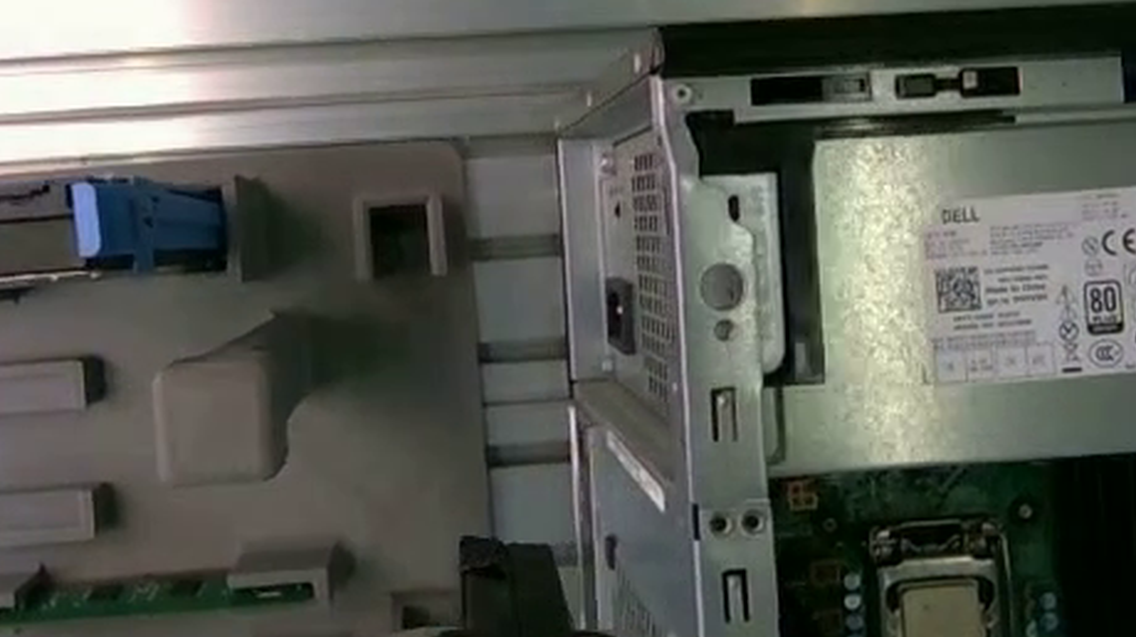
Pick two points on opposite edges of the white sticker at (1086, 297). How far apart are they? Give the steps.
Physical size: about 4.1 cm
Endpoints: (1079, 193), (1092, 373)
Size in the image = sqrt((1092 - 1079)^2 + (373 - 193)^2) = 180 px
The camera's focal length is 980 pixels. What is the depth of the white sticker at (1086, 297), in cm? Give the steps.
Depth = focal length * physical size / size in the image = 980 * 4.1 / 180 = 22.3 cm
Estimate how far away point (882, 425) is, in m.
0.219
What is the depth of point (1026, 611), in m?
0.357
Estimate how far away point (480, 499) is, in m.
0.369
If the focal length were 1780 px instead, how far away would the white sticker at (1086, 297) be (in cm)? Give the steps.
Depth = focal length * physical size / size in the image = 1780 * 4.1 / 180 = 40.5 cm
